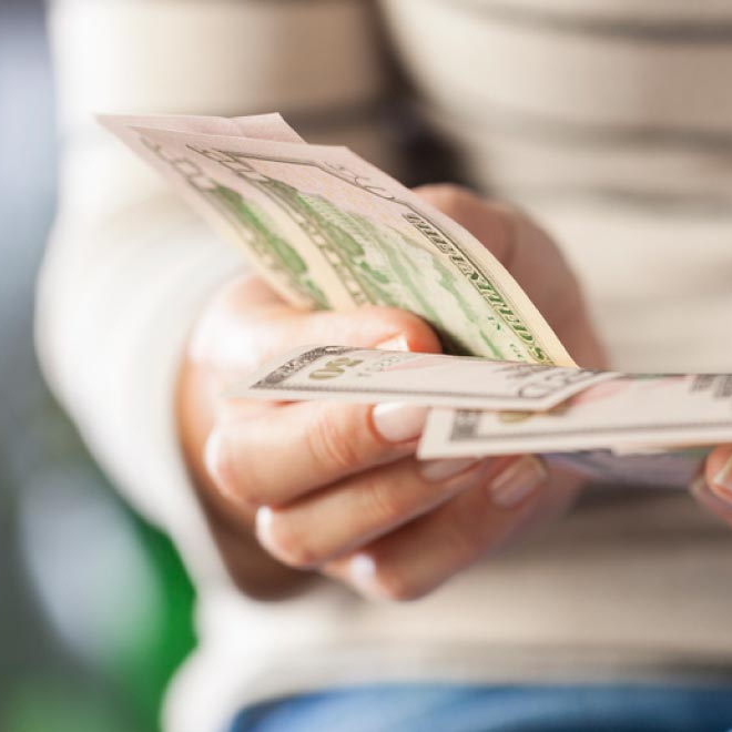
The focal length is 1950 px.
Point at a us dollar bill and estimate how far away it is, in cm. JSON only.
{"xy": [347, 236], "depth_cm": 46.4}
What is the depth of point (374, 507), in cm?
46.6
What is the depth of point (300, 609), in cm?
62.1
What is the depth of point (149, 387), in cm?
57.3
